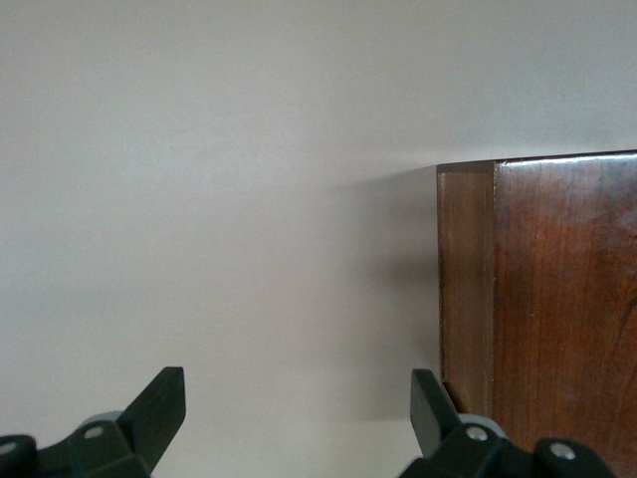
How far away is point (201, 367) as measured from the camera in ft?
2.08

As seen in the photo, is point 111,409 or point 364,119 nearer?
point 364,119

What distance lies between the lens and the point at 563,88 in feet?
1.75

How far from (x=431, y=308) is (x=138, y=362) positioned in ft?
1.60

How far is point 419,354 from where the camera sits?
61.2cm

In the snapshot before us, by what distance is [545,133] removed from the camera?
0.55 meters

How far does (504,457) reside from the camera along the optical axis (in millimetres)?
102

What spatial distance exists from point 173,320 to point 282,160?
0.31m

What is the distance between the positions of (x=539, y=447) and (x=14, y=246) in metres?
0.75

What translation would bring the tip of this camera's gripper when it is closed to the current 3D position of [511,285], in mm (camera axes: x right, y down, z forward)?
(193, -22, 207)

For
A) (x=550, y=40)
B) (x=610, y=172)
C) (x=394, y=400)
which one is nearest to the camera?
(x=610, y=172)

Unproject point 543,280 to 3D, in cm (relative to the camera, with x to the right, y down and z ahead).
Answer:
(21.4, 3.6, 36.9)

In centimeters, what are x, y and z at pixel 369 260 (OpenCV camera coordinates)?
(7.3, 2.6, 59.0)

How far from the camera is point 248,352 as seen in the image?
0.63 metres

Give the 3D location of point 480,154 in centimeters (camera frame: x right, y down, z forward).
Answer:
(22.9, -12.8, 55.5)

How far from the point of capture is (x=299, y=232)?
58.8 centimetres

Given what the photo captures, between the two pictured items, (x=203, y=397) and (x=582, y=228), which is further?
(x=203, y=397)

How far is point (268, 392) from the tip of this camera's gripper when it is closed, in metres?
0.51

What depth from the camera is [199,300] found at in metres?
0.61

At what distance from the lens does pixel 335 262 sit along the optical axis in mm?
593

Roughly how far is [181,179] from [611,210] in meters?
0.54

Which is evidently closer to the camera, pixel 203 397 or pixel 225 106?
pixel 225 106

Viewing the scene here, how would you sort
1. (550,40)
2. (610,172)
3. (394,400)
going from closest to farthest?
(610,172)
(550,40)
(394,400)

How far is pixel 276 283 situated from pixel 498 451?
0.52 m

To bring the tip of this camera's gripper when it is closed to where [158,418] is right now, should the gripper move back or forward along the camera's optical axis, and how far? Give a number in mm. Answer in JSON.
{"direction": "back", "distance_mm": 37}

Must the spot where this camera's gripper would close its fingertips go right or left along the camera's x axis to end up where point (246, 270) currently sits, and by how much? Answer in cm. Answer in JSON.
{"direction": "left", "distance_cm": 10.7}

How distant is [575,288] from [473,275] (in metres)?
0.10
